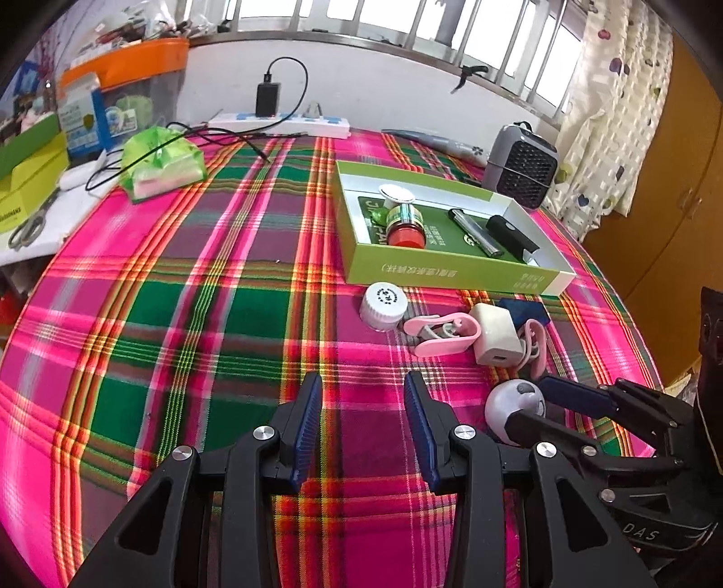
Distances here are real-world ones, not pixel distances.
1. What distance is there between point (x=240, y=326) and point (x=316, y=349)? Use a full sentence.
The direct distance between point (x=240, y=326) and point (x=316, y=349) works out to 48 mm.
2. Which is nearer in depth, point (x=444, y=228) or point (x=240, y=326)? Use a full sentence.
Between point (x=240, y=326) and point (x=444, y=228), the nearer to the camera turns out to be point (x=240, y=326).
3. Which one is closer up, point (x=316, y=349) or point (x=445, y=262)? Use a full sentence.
Of the two, point (x=316, y=349) and point (x=445, y=262), the one nearest the camera is point (x=316, y=349).
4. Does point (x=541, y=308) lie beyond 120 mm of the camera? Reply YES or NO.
YES
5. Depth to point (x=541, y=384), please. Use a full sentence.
The camera depth at point (x=541, y=384) is 150 mm.
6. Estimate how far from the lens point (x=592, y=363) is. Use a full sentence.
Looking through the camera, point (x=592, y=363) is about 197 mm away.
